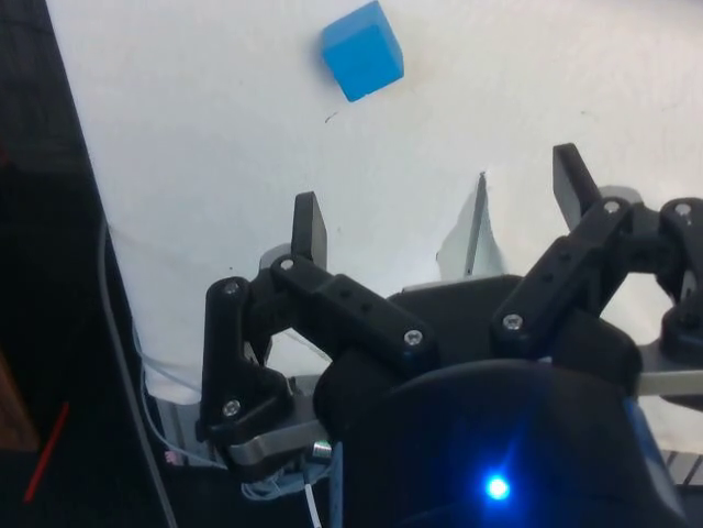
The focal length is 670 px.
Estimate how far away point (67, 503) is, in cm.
95.4
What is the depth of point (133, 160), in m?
0.65
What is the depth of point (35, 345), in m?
1.17
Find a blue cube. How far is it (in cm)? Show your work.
Pixel: (363, 54)
Endpoints: (330, 67), (393, 36)
Size in the image = √((393 − 330)² + (67 − 36)²) = 70 px
Actual size ≈ 5.5 cm
Depth = focal length × actual size ÷ size in the image = 670 × 5.5 ÷ 70 = 52.6 cm
